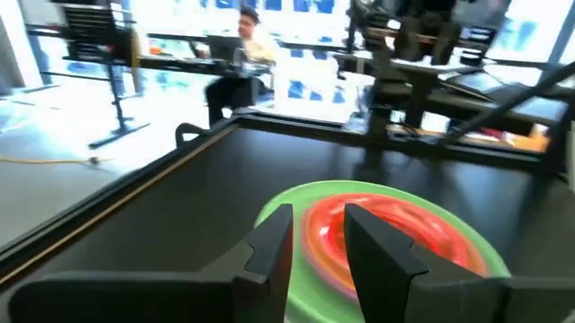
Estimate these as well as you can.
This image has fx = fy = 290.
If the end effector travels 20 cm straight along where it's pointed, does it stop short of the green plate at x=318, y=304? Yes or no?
no
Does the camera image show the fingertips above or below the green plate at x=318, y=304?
above
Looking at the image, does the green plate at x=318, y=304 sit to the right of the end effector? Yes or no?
yes
